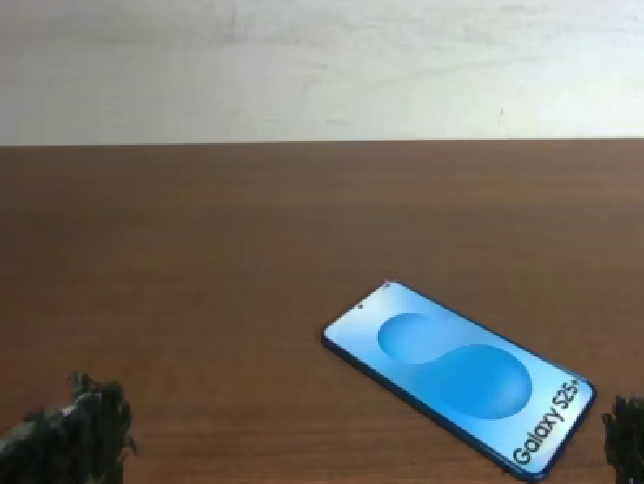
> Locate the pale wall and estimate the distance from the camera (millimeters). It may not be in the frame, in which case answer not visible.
(378, 41), 554 mm
